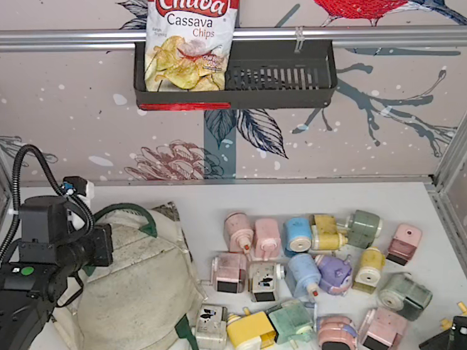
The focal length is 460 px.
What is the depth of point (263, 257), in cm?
105.5
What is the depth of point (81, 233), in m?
0.695
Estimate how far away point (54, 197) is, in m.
0.660
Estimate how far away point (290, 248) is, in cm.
103.6
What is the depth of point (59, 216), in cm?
63.4
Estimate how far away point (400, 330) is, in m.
0.903
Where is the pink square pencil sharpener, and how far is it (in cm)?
(403, 242), 103.1 cm
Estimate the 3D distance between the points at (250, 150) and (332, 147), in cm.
21.9
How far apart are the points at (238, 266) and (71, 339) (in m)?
0.375
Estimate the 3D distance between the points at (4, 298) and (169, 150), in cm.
73.3
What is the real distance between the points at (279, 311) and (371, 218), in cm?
32.6
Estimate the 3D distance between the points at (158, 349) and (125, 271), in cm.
20.6
